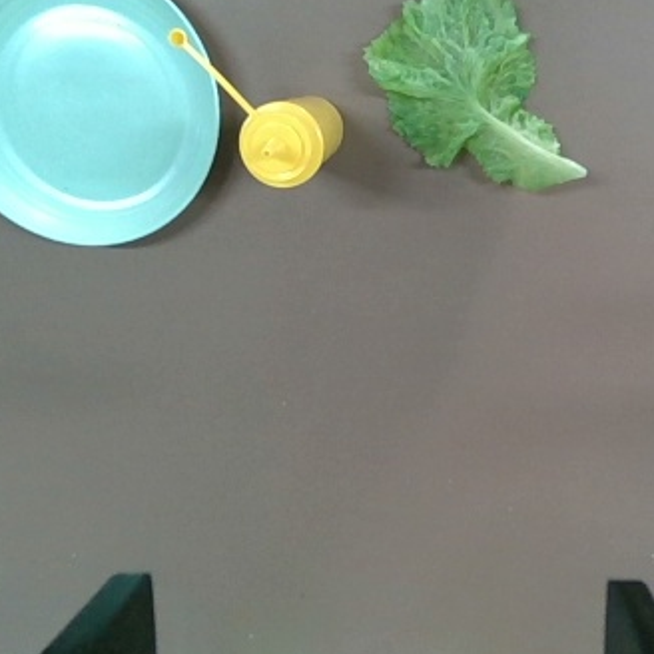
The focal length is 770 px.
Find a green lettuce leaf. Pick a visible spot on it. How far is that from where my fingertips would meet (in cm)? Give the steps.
Where the fingertips would meet: pixel (387, 597), depth: about 16.4 cm
Green lettuce leaf: pixel (453, 64), depth: about 53.9 cm
Forward = object depth - fingertip depth = 53.9 - 16.4 = 37.5 cm
Right of the fingertips: about 2.2 cm
Down from the fingertips: about -23.6 cm
Distance = sqrt(forward^2 + right^2 + down^2) = sqrt(37.5^2 + 2.2^2 + (-23.6)^2) = 44.4 cm
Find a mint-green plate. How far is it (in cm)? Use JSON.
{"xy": [76, 118], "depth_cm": 55.7}
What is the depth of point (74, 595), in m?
0.68
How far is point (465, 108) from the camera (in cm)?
54.4
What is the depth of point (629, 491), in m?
0.66
